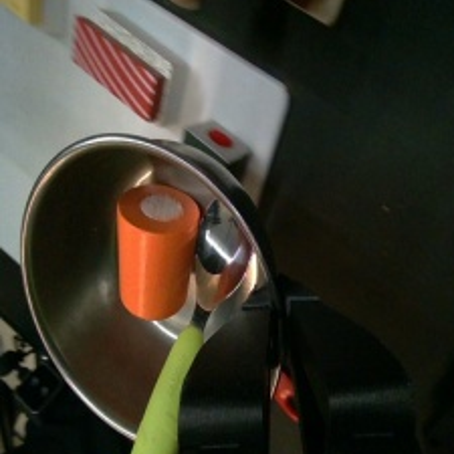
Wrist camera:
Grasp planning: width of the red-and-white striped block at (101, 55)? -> I'd estimate 2.9 centimetres.
